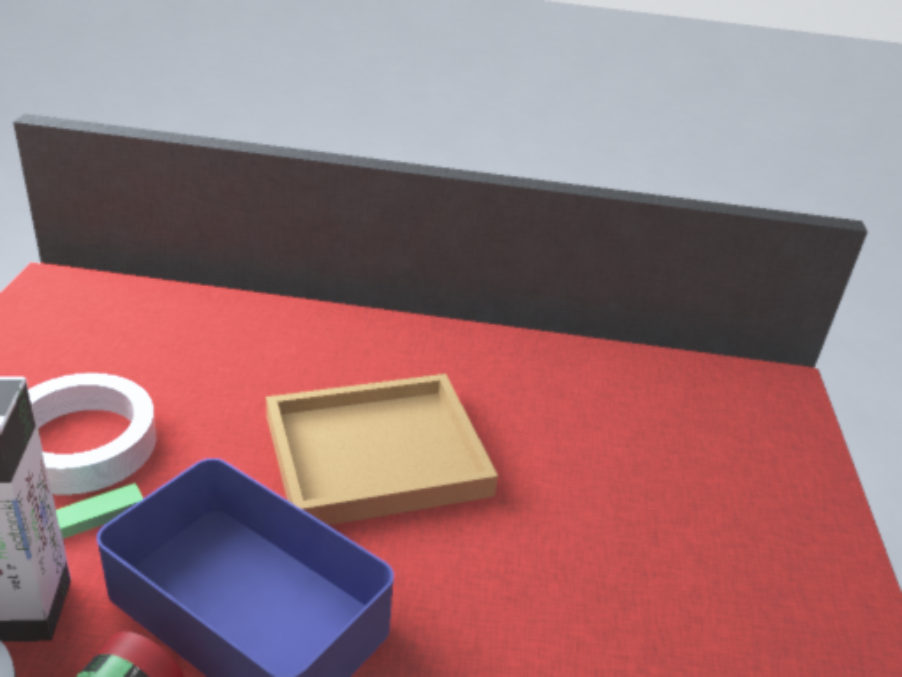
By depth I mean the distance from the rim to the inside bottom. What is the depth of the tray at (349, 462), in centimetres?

1.3 cm

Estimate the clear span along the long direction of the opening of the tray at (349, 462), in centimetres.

12.7 cm

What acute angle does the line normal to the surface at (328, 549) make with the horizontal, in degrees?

0°

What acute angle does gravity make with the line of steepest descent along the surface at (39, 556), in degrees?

1°

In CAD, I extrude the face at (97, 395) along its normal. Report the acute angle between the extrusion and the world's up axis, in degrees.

90°

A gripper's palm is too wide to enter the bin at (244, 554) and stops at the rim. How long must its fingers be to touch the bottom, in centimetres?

4.6 cm

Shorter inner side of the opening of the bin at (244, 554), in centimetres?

9.0 cm

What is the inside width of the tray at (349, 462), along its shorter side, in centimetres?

10.4 cm

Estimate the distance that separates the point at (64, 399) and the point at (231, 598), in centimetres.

22.0 cm

